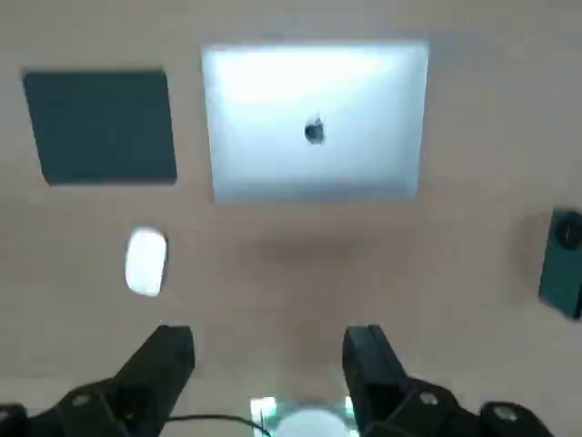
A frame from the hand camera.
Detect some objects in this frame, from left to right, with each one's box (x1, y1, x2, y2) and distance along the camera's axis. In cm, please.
black mouse pad: [23, 70, 177, 185]; 51.4 cm
white computer mouse: [125, 227, 167, 297]; 56.4 cm
silver laptop: [203, 42, 429, 203]; 50.1 cm
dark green box: [539, 209, 582, 320]; 54.3 cm

